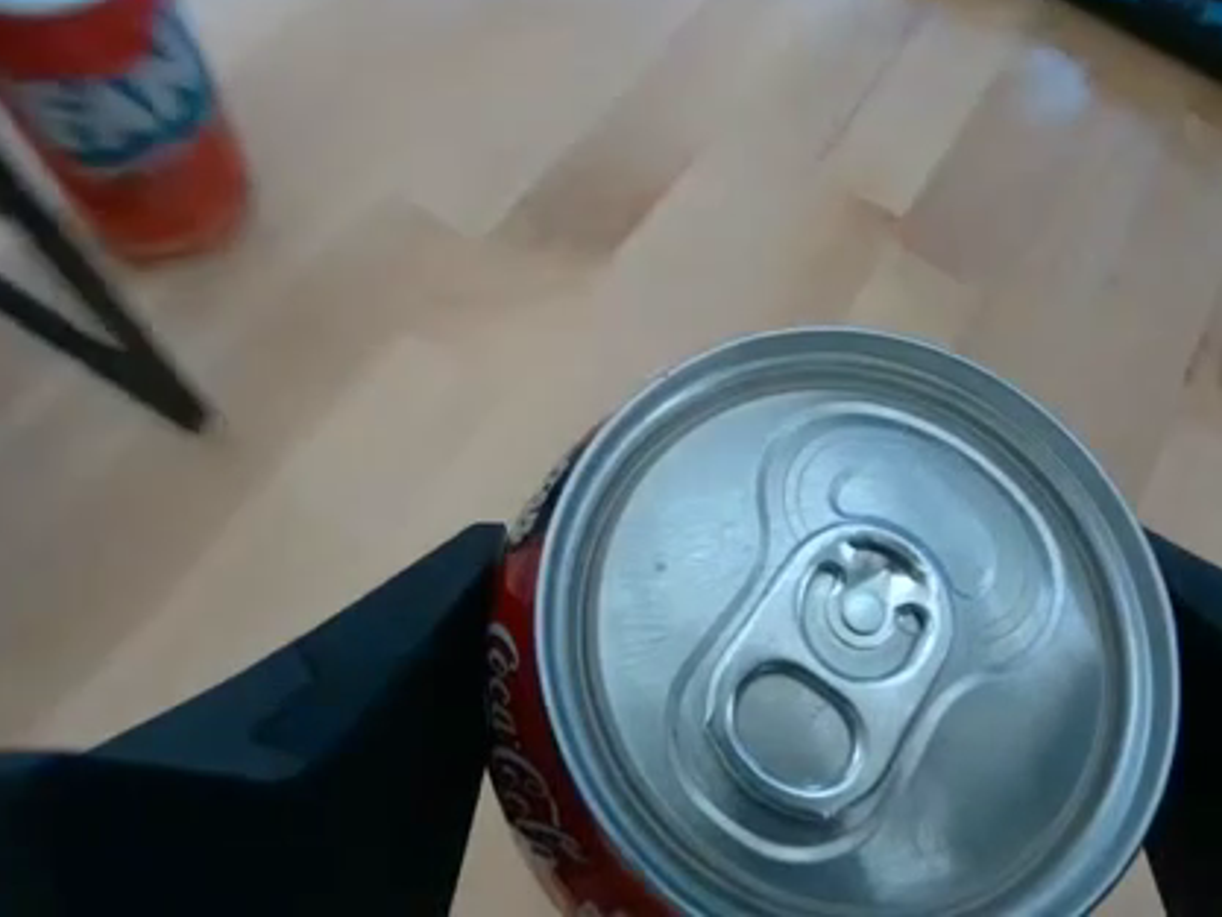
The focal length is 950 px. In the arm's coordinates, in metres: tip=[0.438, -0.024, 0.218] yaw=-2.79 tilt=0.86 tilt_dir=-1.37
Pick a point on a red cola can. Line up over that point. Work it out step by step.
Red cola can: pixel (845, 631)
Where the gripper would land: (764, 564)
Gap right in the image ≈ -0.001 m
Gap up in the image ≈ -0.015 m
Image right, in the arm's axes = (cos(yaw), sin(yaw)) = (cos(-2.79), sin(-2.79)) = (-0.939, -0.344)
Image up, in the arm's axes = (-sin(yaw), cos(yaw)) = (0.344, -0.939)
Move = gap right * image right + gap up * image up = -0.001 * (-0.939, -0.344) + (-0.015) * (0.344, -0.939) = (-0.004, 0.014) m
Target = tip + move = (0.438, -0.024) + (-0.004, 0.014) = (0.434, -0.010) m
Distance to move = sqrt((-0.004)^2 + 0.014^2) = 0.015 m
Lined up before moving (within 0.02 m)? 0.015 < 0.02, so yes
